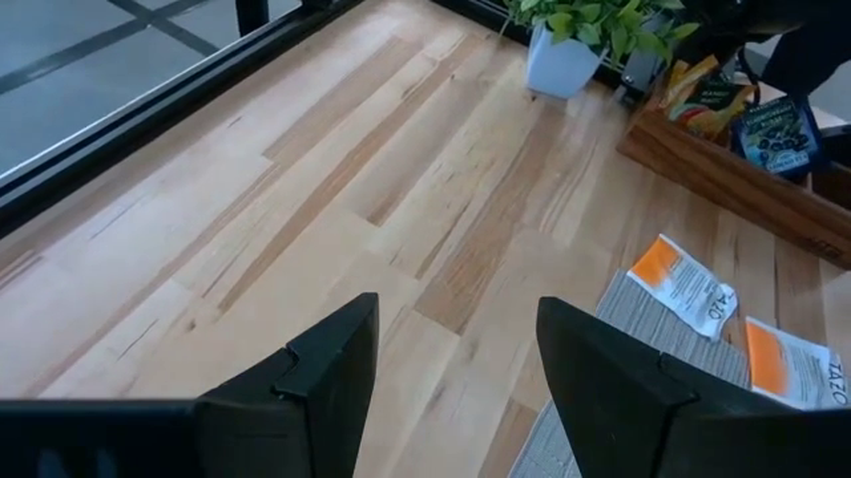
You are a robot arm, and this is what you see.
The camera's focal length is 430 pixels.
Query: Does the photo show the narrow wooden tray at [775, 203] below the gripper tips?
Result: No
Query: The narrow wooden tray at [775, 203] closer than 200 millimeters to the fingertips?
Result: No
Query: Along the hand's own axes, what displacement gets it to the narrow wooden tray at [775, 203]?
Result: 308 millimeters to the right, 45 millimeters down and 284 millimeters forward
